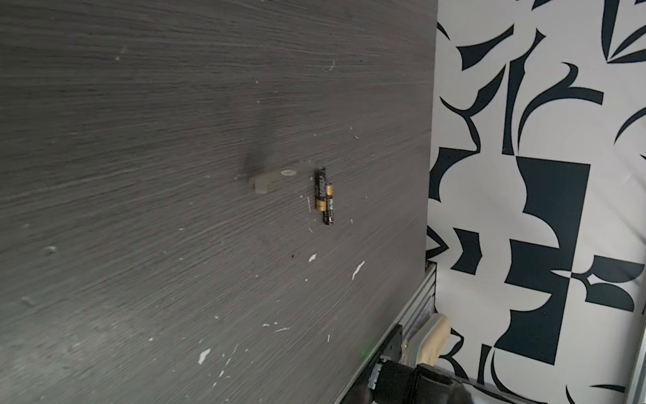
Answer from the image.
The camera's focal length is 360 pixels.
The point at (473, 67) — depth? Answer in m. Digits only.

0.653

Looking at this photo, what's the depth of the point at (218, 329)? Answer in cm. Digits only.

31.3

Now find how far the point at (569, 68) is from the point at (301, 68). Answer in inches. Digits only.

19.8

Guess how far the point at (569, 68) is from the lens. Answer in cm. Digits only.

55.5

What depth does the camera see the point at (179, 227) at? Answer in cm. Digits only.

27.3

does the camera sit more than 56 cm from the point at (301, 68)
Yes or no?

No.

